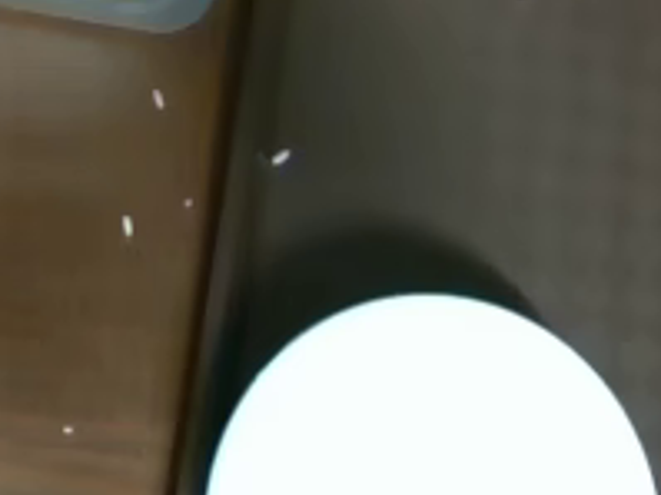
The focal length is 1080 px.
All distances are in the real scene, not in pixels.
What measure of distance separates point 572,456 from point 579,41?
0.148 metres

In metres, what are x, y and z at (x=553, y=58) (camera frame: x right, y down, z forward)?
(0.075, -0.065, 0.370)

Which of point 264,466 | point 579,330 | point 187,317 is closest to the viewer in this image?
point 264,466

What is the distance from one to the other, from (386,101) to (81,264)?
111mm

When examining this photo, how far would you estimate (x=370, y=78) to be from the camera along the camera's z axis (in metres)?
0.352

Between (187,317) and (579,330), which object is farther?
(579,330)

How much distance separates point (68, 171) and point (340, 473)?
121 millimetres

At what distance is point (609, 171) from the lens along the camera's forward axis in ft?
1.198

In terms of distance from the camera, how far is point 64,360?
313 millimetres

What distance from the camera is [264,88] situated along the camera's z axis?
13.47 inches

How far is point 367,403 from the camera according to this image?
0.309 meters

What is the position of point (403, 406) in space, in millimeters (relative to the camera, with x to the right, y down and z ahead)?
(20, 44, 310)

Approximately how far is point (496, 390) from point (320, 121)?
0.101 meters

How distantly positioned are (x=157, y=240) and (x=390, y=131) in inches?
3.28

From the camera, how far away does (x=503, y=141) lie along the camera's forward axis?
0.358m

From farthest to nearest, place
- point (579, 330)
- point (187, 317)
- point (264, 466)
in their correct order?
1. point (579, 330)
2. point (187, 317)
3. point (264, 466)

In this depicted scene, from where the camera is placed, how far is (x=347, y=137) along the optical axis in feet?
1.134

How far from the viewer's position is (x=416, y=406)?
31.1cm

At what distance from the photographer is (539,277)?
1.152 feet

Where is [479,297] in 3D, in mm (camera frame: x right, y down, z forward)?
(46, 15, 345)

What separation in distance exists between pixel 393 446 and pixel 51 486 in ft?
0.319
